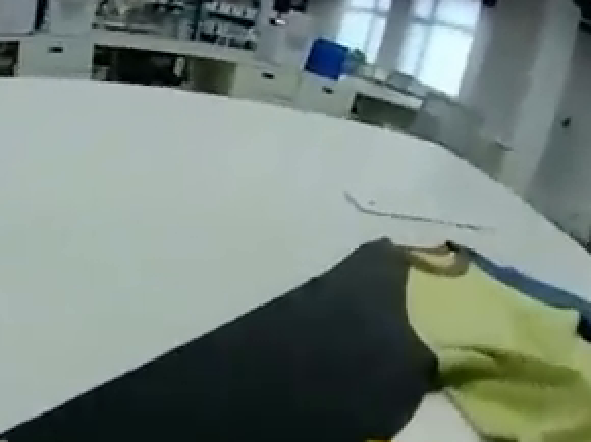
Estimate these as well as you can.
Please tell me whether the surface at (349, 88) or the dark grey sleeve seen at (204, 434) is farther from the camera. Probably the surface at (349, 88).
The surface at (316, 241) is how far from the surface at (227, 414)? Approximately 0.249 m.
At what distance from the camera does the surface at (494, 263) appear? It's about 0.561 m away.
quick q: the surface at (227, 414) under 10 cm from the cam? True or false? False
